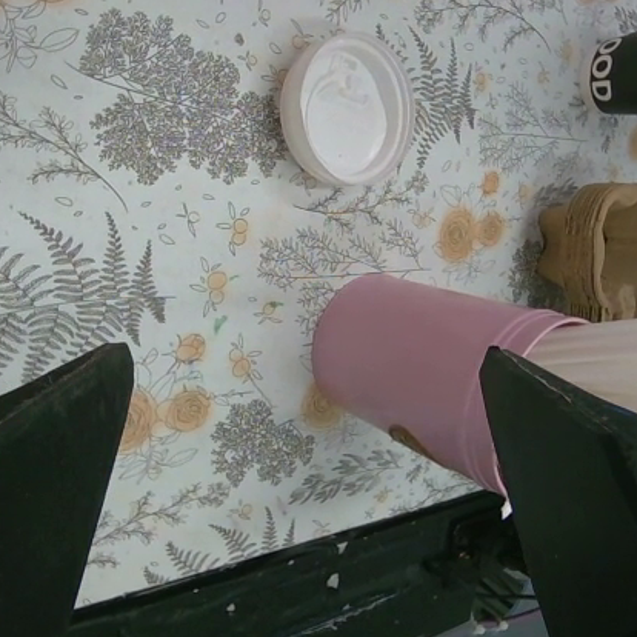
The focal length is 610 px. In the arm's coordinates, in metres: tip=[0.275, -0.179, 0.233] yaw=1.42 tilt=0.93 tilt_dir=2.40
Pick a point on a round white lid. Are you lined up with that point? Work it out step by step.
Round white lid: pixel (346, 97)
Spot straight below the gripper: (66, 272)
Offset right in the image ≈ 0.167 m
Offset up in the image ≈ 0.102 m
Image right, in the arm's axes = (cos(yaw), sin(yaw)) = (cos(1.42), sin(1.42)) = (0.150, 0.989)
Image up, in the arm's axes = (-sin(yaw), cos(yaw)) = (-0.989, 0.150)
Move = offset right × image right + offset up × image up = 0.167 × (0.150, 0.989) + 0.102 × (-0.989, 0.150) = (-0.076, 0.180) m
Goal = tip + move = (0.275, -0.179) + (-0.076, 0.180) = (0.199, 0.001) m
Distance to move = √((-0.076)² + 0.180²) = 0.195 m
Lined up (within 0.02 m)? 0.195 ≥ 0.02, so no
